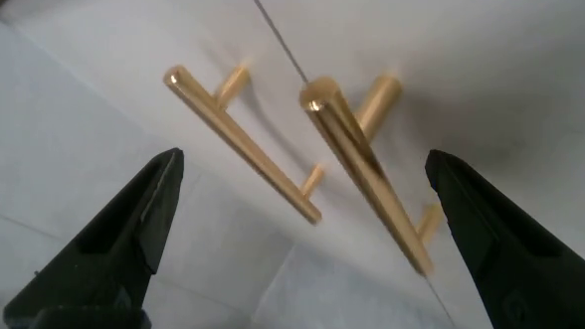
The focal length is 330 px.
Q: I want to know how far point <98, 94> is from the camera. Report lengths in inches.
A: 19.6 in
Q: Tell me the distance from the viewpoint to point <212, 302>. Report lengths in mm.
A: 752 mm
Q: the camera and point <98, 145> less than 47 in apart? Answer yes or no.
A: yes
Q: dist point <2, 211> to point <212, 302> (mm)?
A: 456 mm
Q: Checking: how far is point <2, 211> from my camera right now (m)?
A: 0.453 m
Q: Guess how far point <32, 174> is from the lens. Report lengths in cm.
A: 46.6 cm
